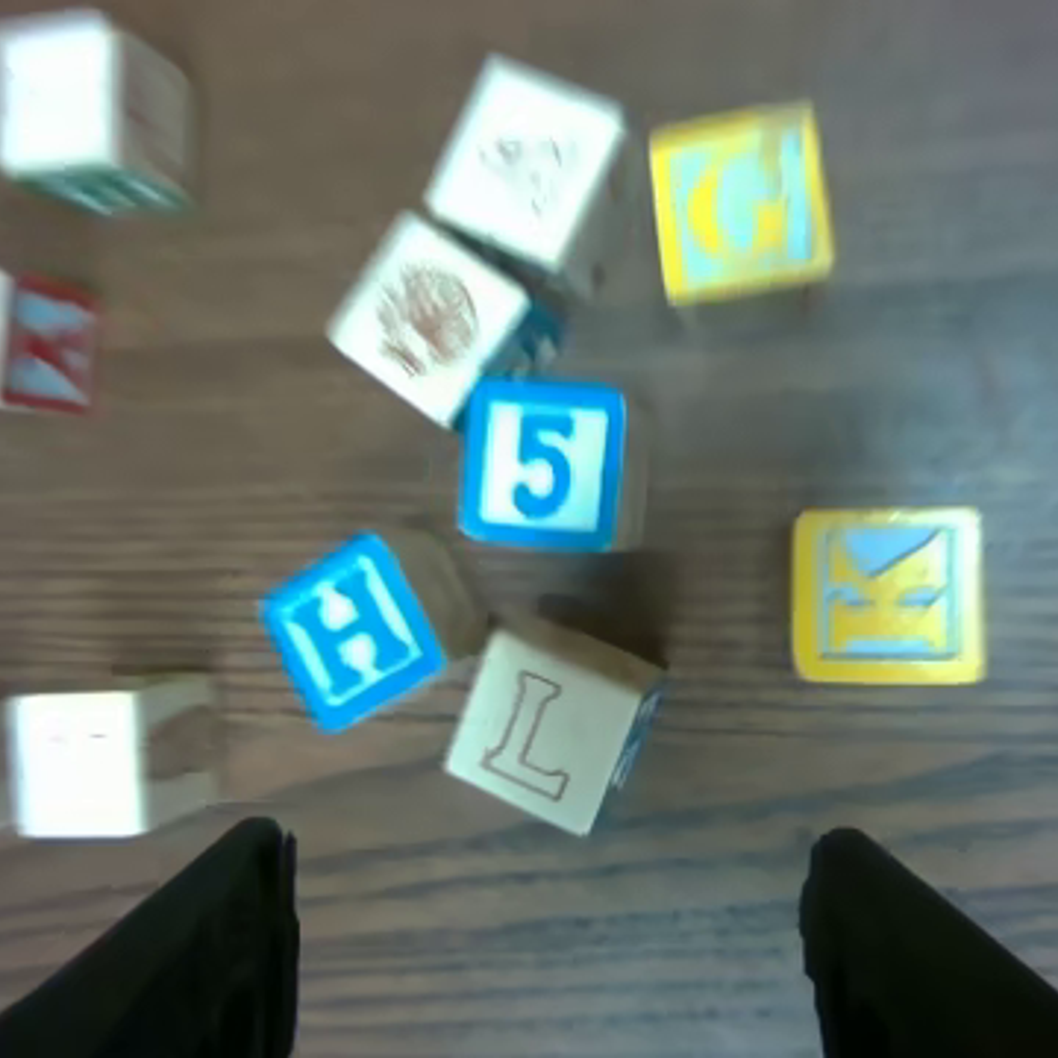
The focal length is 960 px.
A gripper closing on the yellow cube at 886,562 needs an opening of about three centimetres.
In camera coordinates, the yellow cube at 886,562 has a depth of sixteen centimetres.
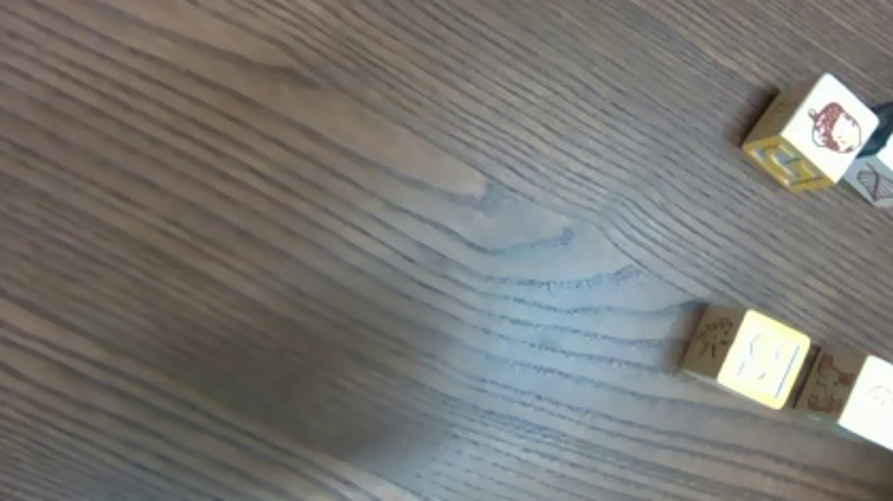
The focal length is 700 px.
In camera coordinates, the yellow cube at 749,350 has a depth of twenty-six centimetres.
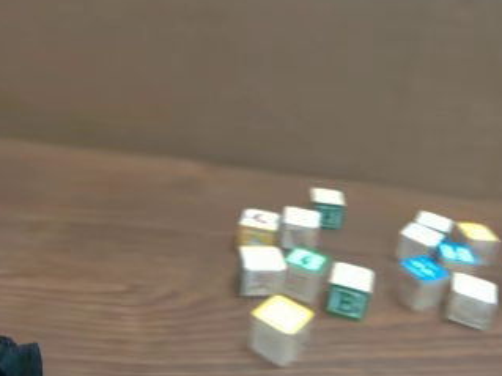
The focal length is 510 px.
In camera coordinates, the green-faced cube at 351,282 has a depth of forty centimetres.
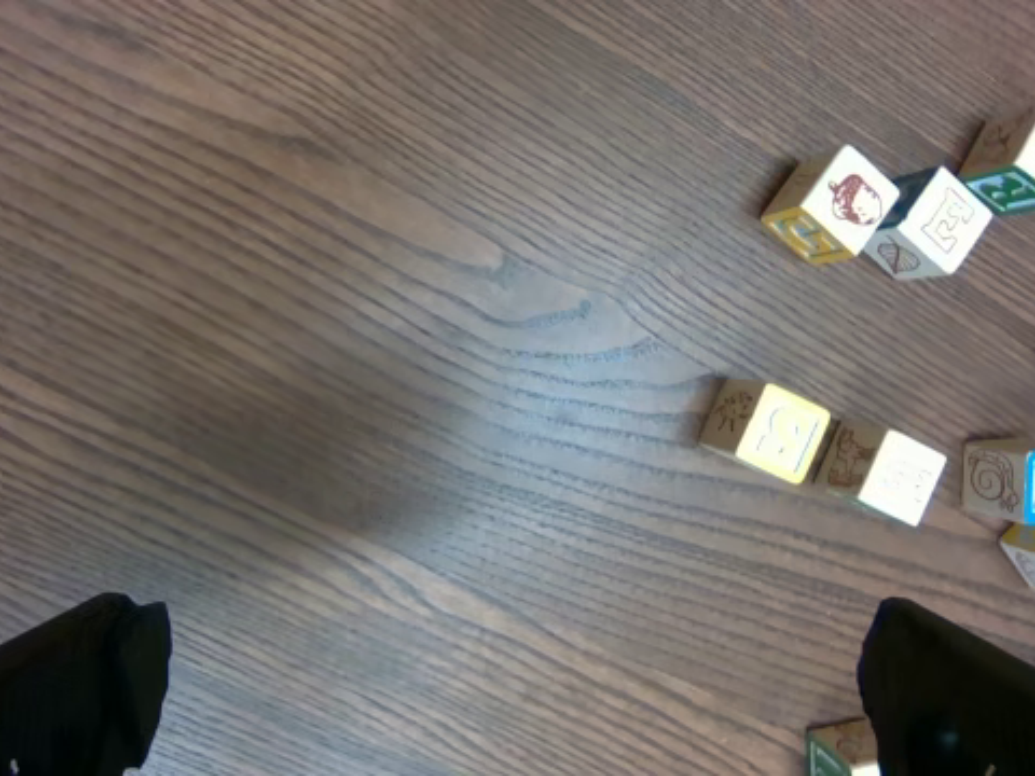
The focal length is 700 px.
In camera coordinates, the yellow cube at 766,427 has a depth of twenty-six centimetres.
